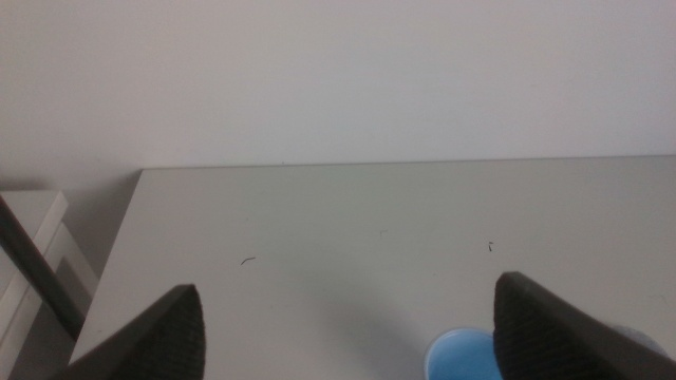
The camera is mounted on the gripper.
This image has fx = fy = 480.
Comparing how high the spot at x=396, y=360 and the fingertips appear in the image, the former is lower.
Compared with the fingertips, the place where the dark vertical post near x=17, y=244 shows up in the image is higher.
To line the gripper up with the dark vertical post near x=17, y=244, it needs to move 24 cm left.
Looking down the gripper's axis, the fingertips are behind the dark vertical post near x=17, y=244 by 22 cm.
